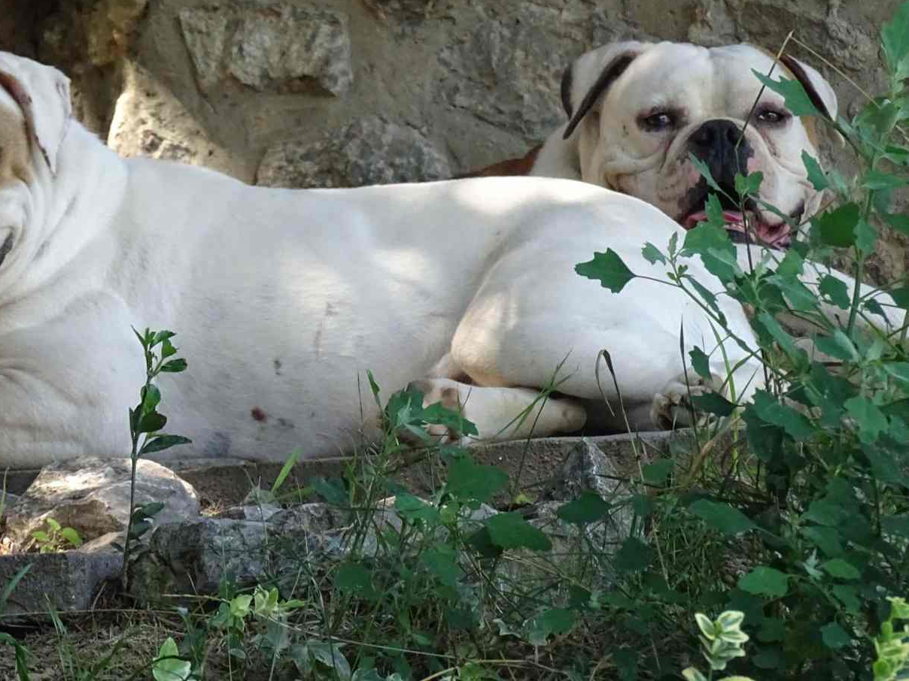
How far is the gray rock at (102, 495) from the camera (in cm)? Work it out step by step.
Opposite edges: (9, 512), (199, 502)
Real span ≈ 33.6 cm
Apparent span = √((199 − 9)² + (512 − 502)²) = 190 px
Focal length ≈ 3300 px
Depth = focal length × real span / apparent span = 3300 × 33.6 / 190 = 583.6 cm
